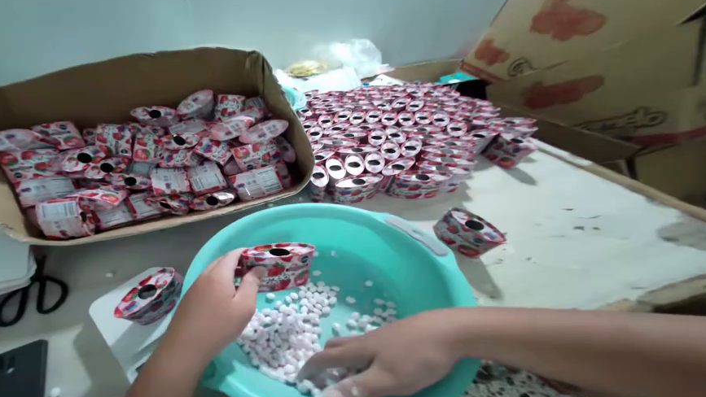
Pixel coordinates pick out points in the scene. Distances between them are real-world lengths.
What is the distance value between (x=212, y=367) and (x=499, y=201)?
1.979 feet

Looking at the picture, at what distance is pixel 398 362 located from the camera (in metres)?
0.21

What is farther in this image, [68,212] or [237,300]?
[68,212]

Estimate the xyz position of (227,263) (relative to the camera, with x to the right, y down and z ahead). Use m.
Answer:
(-0.125, 0.090, 0.237)

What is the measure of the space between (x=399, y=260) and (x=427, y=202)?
0.787ft

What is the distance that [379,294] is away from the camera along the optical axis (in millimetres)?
397

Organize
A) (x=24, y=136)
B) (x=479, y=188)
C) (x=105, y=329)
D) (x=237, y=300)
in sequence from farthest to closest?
(x=479, y=188)
(x=24, y=136)
(x=105, y=329)
(x=237, y=300)

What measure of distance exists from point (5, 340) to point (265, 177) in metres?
0.53

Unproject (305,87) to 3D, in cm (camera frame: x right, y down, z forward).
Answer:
(-17.6, -53.2, 97.3)

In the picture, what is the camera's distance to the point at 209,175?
43.7cm

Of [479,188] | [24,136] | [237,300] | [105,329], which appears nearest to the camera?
[237,300]

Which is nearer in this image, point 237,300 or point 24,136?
point 237,300

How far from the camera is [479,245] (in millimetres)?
469

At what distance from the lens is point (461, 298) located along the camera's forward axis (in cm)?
31.5

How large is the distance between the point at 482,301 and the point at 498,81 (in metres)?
0.99

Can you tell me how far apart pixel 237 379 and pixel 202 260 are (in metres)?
0.17

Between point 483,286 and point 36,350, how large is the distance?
64.6 centimetres

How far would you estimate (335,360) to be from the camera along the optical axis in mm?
243

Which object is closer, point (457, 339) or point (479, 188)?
point (457, 339)

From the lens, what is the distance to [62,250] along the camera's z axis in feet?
1.06

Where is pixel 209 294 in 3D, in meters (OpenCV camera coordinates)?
(-0.123, 0.115, 0.196)

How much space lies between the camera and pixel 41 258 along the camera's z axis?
305 millimetres

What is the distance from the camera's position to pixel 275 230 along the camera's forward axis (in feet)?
1.26
